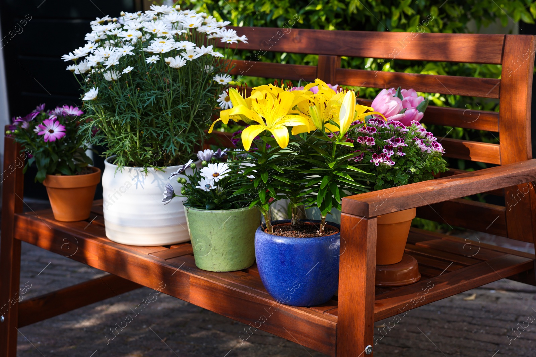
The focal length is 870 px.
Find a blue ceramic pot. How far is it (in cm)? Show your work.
Position in the image: (298, 266)
Endpoints: (255, 250), (337, 281)
Span in the image = sqrt((337 - 255)^2 + (281 - 250)^2) = 88 px
Real span: about 17.6 cm
Distance = focal length * real span / span in the image = 870 * 17.6 / 88 = 174.0 cm
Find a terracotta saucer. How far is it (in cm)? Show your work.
Position in the image: (398, 273)
Endpoints: (376, 279), (418, 267)
Span in the image = sqrt((418 - 376)^2 + (279 - 267)^2) = 44 px
Real span: about 9.6 cm
Distance = focal length * real span / span in the image = 870 * 9.6 / 44 = 189.8 cm
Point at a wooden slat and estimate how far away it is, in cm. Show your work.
Position in the image: (376, 43)
Endpoints: (217, 43), (500, 50)
Span in the image = sqrt((500 - 217)^2 + (50 - 43)^2) = 283 px
Real span: about 73.5 cm
Distance = focal length * real span / span in the image = 870 * 73.5 / 283 = 226.0 cm
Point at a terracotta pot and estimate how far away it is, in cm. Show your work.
Position in the image: (393, 236)
Endpoints: (382, 264), (404, 209)
Span in the image = sqrt((404 - 382)^2 + (264 - 209)^2) = 59 px
Real span: about 12.9 cm
Distance = focal length * real span / span in the image = 870 * 12.9 / 59 = 190.2 cm
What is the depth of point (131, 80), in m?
2.070
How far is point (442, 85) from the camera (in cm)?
218.2
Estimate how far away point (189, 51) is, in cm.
202.4
